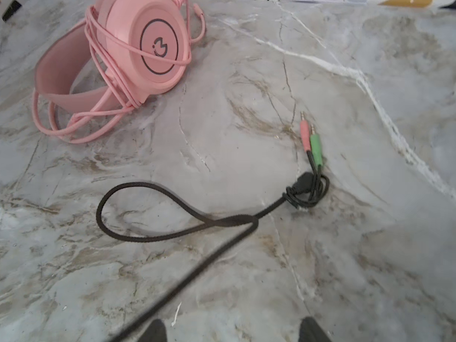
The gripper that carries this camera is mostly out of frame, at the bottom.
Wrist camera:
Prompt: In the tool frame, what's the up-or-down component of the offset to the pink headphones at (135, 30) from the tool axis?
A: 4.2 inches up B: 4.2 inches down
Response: A

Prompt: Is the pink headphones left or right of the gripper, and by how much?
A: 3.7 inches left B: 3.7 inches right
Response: A

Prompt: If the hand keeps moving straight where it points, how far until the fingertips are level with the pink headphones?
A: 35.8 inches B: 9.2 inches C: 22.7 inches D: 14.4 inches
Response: B

